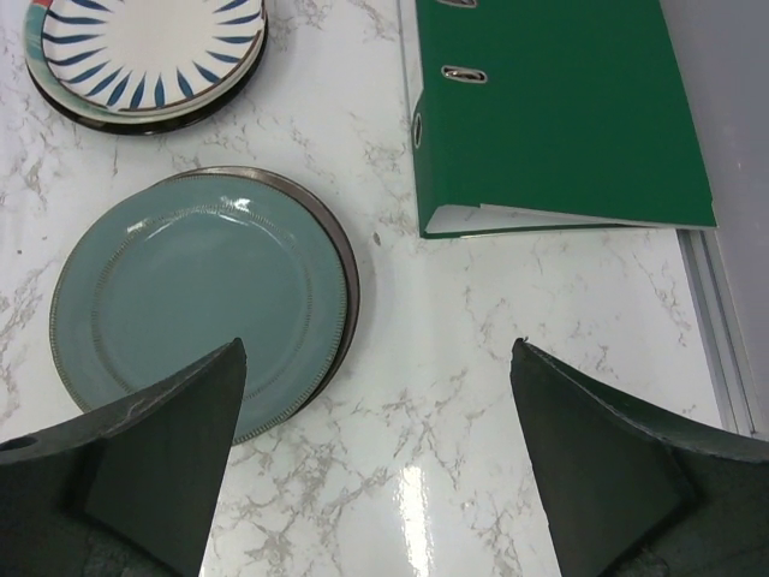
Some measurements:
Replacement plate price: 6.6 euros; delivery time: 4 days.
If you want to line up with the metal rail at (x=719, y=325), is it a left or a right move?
right
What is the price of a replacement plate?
6.6 euros
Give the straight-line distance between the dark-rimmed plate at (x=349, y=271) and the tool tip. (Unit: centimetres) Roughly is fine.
23
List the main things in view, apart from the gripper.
Plates, a green binder, a marbled surface, a metal rail
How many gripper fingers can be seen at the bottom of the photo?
Two fingers
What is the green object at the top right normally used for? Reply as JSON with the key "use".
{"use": "holding and organising loose papers"}
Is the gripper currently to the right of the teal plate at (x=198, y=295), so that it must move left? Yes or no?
Yes
